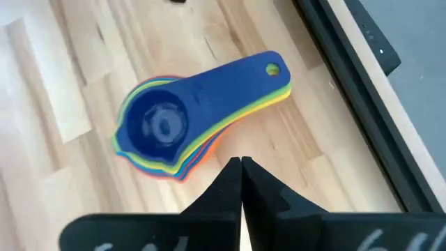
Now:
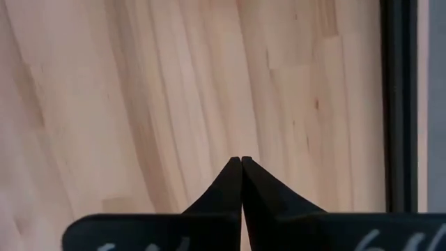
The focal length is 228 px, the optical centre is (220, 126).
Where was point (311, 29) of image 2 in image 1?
[293, 154]
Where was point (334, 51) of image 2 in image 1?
[324, 170]
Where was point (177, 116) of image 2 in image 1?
out of view
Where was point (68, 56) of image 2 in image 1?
[61, 230]
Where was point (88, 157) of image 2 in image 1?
out of view
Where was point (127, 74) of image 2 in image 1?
hidden
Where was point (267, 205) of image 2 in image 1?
on the gripper
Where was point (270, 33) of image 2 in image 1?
hidden
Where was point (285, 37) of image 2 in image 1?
[268, 168]
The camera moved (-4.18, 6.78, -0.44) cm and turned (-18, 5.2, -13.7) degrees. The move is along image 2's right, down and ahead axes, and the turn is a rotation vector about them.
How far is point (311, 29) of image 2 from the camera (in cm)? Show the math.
Match in image 1: (293, 154)
Lens distortion: small
With the camera's turn undone = (293, 154) rotated by (18, -5.2, 13.7) degrees = (271, 96)
Shift in y = 96 − 29 = 67 px
Pixels from centre = 96 − 126 = -30 px
Depth = (focal length × move down − pixels from centre × move ahead) ÷ shift = (228 × 6.78 − (-30) × (-0.44)) ÷ 67 = (1545.84 − 13.2) ÷ 67 = 1532.64 ÷ 67 = 22.9 cm
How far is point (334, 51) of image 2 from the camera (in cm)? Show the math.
Match in image 1: (324, 170)
Lens distortion: small
With the camera's turn undone = (324, 170) rotated by (18, -5.2, 13.7) degrees = (294, 118)
Shift in y = 118 − 51 = 67 px
Pixels from centre = 118 − 126 = -8 px
Depth = (focal length × move down − pixels from centre × move ahead) ÷ shift = (228 × 6.78 − (-8) × (-0.44)) ÷ 67 = (1545.84 − 3.52) ÷ 67 = 1542.32 ÷ 67 = 23.0 cm
